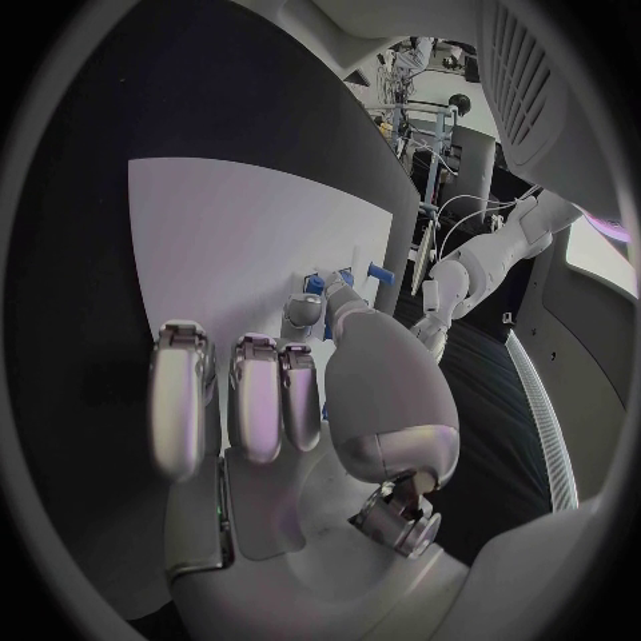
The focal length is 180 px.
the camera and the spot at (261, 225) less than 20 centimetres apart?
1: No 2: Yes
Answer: 2: Yes
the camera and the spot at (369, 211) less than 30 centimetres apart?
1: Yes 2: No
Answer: 1: Yes
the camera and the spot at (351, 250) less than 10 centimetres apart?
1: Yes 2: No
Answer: 2: No
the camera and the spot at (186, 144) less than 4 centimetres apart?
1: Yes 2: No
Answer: 2: No
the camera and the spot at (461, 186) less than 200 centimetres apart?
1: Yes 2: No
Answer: 1: Yes
